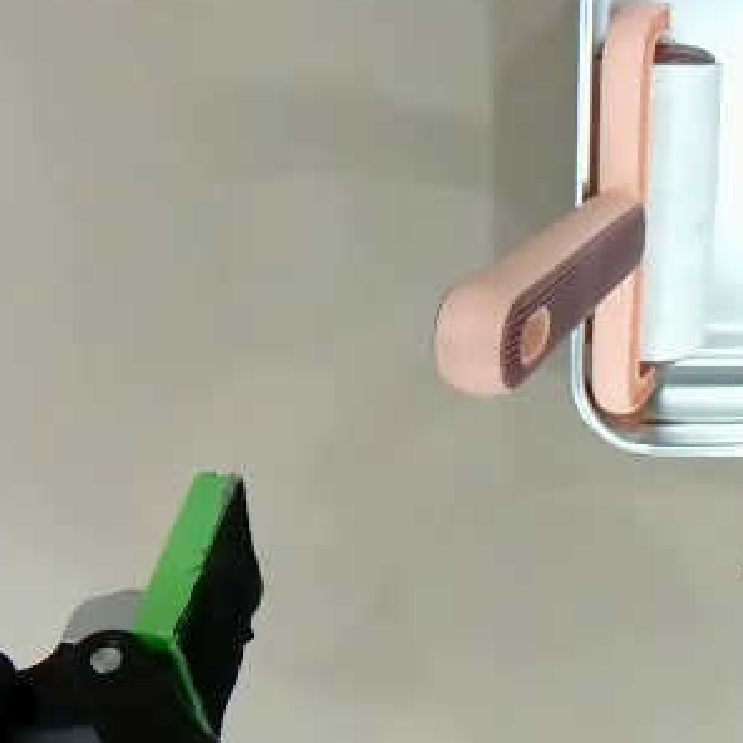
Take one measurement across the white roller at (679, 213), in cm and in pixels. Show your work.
Actual size: about 10.3 cm
Edge pixels: (672, 361), (688, 48)
Apparent size = sqrt((688 - 672)^2 + (361 - 48)^2) = 313 px
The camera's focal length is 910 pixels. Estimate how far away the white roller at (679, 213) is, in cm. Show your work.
Depth = focal length * actual size / apparent size = 910 * 10.3 / 313 = 29.9 cm
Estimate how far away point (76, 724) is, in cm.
8.6
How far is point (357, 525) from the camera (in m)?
0.373
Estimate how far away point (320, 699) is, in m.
0.401
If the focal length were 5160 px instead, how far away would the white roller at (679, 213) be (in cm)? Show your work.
Depth = focal length * actual size / apparent size = 5160 * 10.3 / 313 = 169.8 cm
